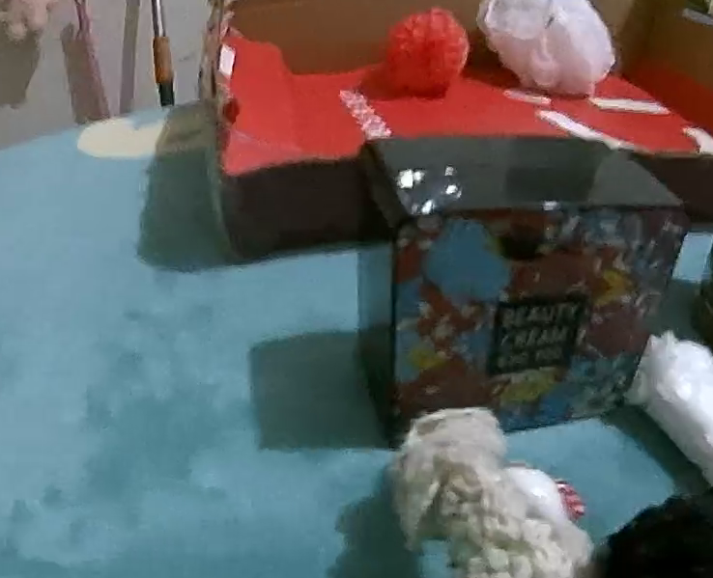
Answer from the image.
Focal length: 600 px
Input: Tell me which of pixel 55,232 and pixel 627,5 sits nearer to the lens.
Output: pixel 55,232
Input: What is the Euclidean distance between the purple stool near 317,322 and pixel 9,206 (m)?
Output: I can't find the purple stool in this picture.
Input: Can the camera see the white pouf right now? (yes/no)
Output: yes
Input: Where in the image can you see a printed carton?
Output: 528,316
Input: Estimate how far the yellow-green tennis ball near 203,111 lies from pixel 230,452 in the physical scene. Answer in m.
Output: No yellow-green tennis ball in view, so I can't say.
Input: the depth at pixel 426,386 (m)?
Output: about 0.131 metres
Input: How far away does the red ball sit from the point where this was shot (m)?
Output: about 0.343 metres
